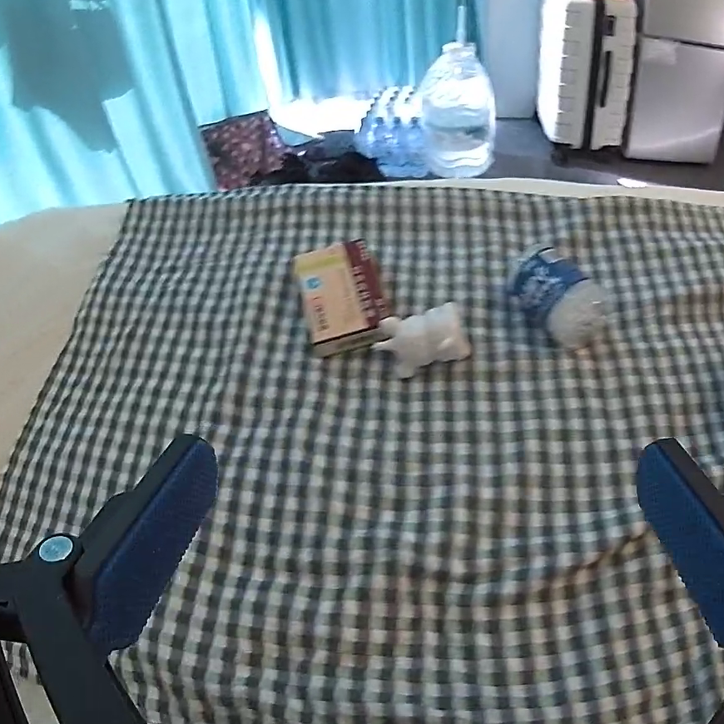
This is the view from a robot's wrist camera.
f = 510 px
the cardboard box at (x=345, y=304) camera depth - 46.1 centimeters.
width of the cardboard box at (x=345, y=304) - 7.6 centimeters.
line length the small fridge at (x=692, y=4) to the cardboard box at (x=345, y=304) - 165.5 centimeters.
